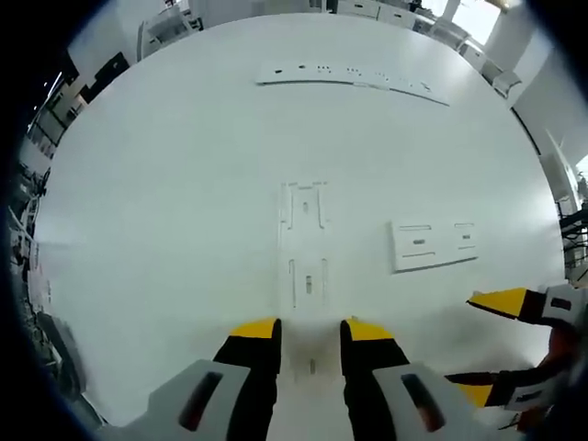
(1) What's the camera's distance to point [387, 122]?
Solution: ~6.9 inches
(2) What's the camera's distance to point [311, 142]?
Solution: ~6.5 inches
(3) What's the camera's distance to point [341, 146]?
Solution: ~6.5 inches
(4) What's the camera's distance to point [235, 115]?
Solution: ~7.0 inches
(5) What's the camera's distance to point [414, 200]?
Solution: ~5.9 inches
(6) What's the camera's distance to point [363, 242]?
Solution: ~5.5 inches
(7) Is point [149, 294] at less than 12 inches from the camera? Return a boolean.
Solution: true
